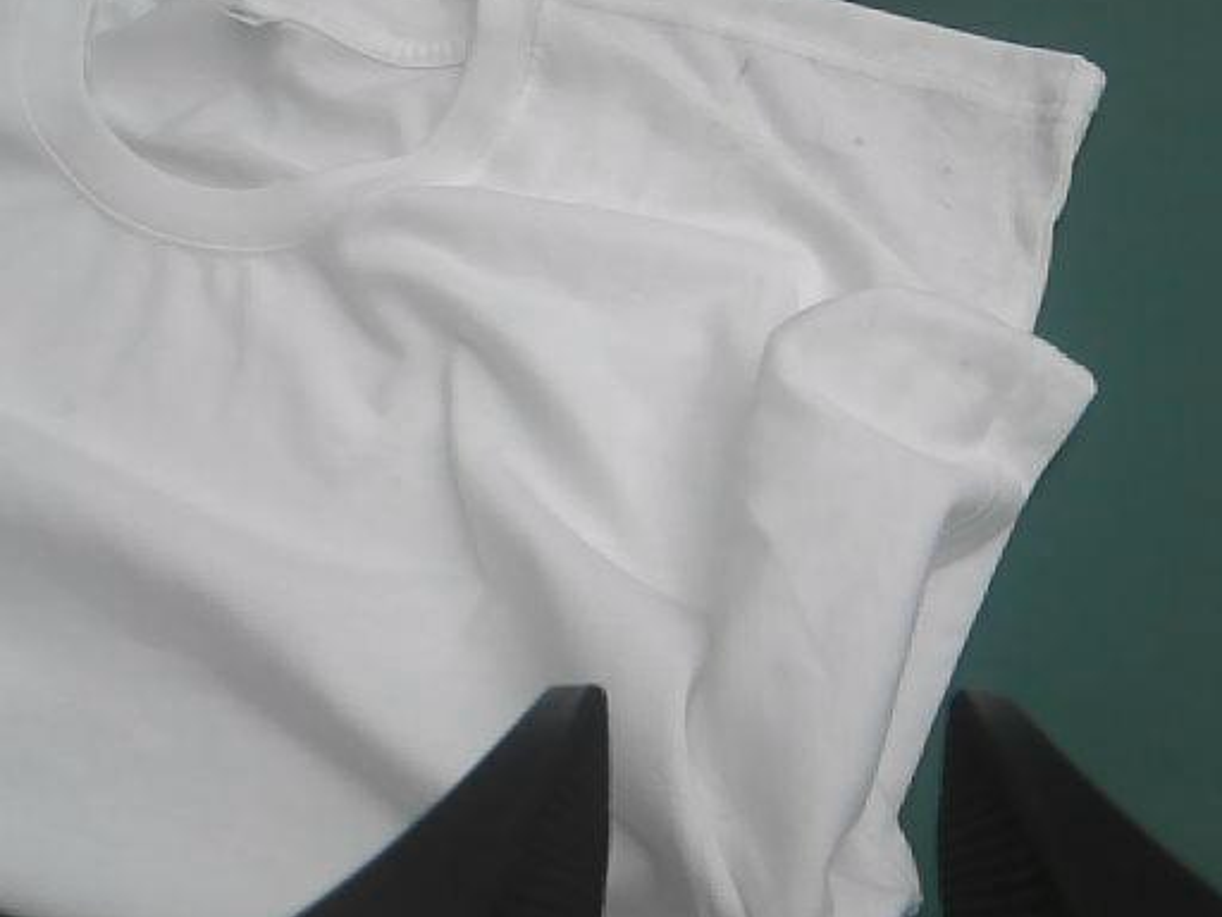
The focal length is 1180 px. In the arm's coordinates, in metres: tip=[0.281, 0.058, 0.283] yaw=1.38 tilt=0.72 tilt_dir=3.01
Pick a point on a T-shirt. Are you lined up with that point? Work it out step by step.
T-shirt: pixel (528, 321)
Going straight down, the gripper lands at: (794, 843)
Error right in the picture ~ -0.081 m
Error up in the picture ~ 0.148 m
Picture right, in the arm's axes = (cos(yaw), sin(yaw)) = (cos(1.38), sin(1.38)) = (0.190, 0.982)
Picture up, in the arm's axes = (-sin(yaw), cos(yaw)) = (-0.982, 0.190)
Move = error right * picture right + error up * picture up = -0.081 * (0.190, 0.982) + 0.148 * (-0.982, 0.190) = (-0.161, -0.051) m
Target = tip + move = (0.281, 0.058) + (-0.161, -0.051) = (0.120, 0.007) m
Distance to move = sqrt((-0.161)**2 + (-0.051)**2) = 0.169 m
Lined up (within 0.02 m)? 0.169 >= 0.02, so no
